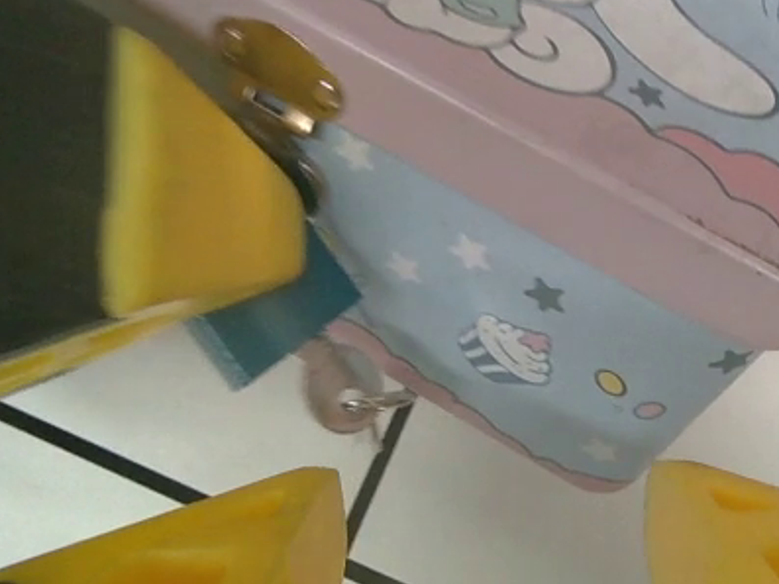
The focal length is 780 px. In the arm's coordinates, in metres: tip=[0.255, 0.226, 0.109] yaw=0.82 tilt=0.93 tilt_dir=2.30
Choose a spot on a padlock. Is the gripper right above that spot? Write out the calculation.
Padlock: pixel (273, 318)
Going straight down, the gripper lands at: (447, 555)
Gap right in the picture: about -0.031 m
Gap up in the picture: about 0.027 m
Picture right, in the arm's axes = (cos(yaw), sin(yaw)) = (cos(0.82), sin(0.82)) = (0.682, 0.731)
Picture up, in the arm's axes = (-sin(yaw), cos(yaw)) = (-0.731, 0.682)
Move = gap right * picture right + gap up * picture up = -0.031 * (0.682, 0.731) + 0.027 * (-0.731, 0.682) = (-0.041, -0.004) m
Goal = tip + move = (0.255, 0.226) + (-0.041, -0.004) = (0.214, 0.222) m
Length of the move = sqrt((-0.041)^2 + (-0.004)^2) = 0.041 m
Lined up (within 0.02 m)? 0.041 >= 0.02, so no
